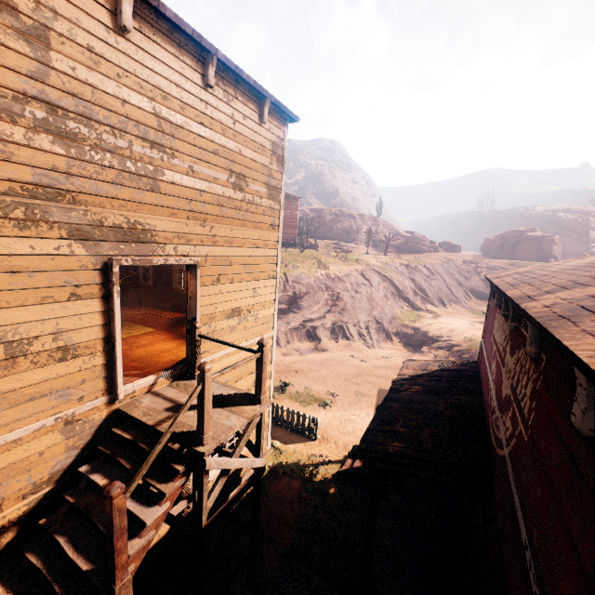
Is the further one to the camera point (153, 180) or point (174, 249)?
point (174, 249)

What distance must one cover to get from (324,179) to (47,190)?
2848 inches

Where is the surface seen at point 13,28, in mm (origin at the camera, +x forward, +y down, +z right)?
(3324, -3007, -3174)

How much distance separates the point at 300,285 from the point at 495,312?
1866cm

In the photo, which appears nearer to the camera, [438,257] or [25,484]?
[25,484]

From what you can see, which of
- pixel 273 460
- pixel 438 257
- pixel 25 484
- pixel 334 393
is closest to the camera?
pixel 25 484

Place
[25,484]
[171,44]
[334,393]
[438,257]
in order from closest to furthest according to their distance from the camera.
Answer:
[25,484] < [171,44] < [334,393] < [438,257]

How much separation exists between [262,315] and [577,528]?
714 centimetres

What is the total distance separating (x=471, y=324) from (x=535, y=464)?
25.8 meters

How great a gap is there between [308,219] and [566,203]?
68219mm

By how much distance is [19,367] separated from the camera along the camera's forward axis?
3.79 meters

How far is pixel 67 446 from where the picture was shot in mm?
4430

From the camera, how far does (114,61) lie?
167 inches

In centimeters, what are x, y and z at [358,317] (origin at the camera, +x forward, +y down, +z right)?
(2623, 176, 537)

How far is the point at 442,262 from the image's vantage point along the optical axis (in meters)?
42.7

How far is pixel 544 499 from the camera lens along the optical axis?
2568 millimetres

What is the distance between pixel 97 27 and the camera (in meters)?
4.02

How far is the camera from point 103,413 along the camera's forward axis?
484 cm

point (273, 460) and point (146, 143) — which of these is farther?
point (273, 460)

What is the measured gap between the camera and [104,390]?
4.81m

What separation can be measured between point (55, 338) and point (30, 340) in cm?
27

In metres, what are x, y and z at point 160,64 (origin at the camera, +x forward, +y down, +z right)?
(4.86, -3.80, -2.24)

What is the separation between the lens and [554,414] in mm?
2658
